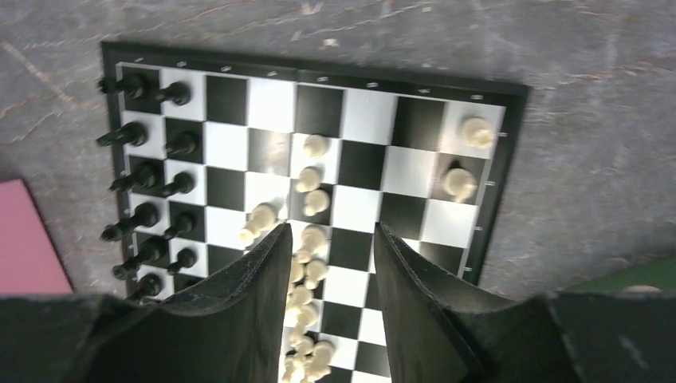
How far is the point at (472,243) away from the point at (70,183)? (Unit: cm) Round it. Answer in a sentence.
The distance is about 33 centimetres.
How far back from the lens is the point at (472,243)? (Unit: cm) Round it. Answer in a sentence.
It's 23 centimetres away.
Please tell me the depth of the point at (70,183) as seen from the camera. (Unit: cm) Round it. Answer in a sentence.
I'd say 29 centimetres.
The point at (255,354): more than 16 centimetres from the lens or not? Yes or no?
no
